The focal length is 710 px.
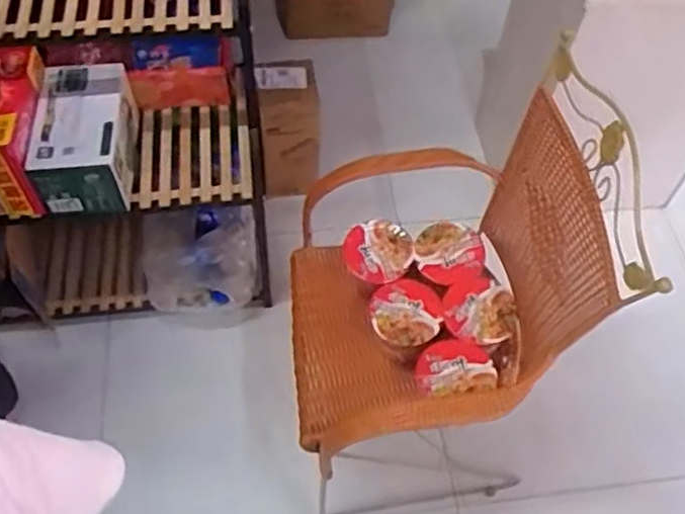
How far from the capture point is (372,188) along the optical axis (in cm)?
206.8

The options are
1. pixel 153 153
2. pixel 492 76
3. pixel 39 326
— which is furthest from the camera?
pixel 492 76

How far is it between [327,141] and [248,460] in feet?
3.728

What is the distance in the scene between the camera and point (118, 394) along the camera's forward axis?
5.799 ft

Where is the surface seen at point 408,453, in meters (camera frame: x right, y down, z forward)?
(0.143, 0.428, 1.543)

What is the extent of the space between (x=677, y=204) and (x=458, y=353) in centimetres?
119.2

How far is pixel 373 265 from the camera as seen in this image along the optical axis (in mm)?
1319

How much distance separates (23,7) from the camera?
137.9 cm

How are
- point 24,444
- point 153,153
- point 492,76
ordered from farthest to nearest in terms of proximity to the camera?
point 492,76 > point 153,153 > point 24,444

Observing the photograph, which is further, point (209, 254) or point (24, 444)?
point (209, 254)

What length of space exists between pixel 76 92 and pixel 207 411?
808mm

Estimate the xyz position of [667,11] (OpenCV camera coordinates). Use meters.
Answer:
(0.695, -0.525, 1.509)

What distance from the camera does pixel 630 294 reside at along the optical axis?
886 millimetres

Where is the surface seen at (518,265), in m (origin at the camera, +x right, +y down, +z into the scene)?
(0.307, 0.015, 1.235)

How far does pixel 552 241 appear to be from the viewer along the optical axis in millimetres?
1127

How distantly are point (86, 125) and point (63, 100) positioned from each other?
0.309 feet

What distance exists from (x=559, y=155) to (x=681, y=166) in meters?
0.931

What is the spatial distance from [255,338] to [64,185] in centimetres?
63.9

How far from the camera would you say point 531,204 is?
1194mm

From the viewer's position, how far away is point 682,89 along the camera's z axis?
1.677 m

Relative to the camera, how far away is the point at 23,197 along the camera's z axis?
1.391 meters

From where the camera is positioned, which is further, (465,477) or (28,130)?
(465,477)

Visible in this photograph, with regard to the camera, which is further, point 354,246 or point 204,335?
point 204,335
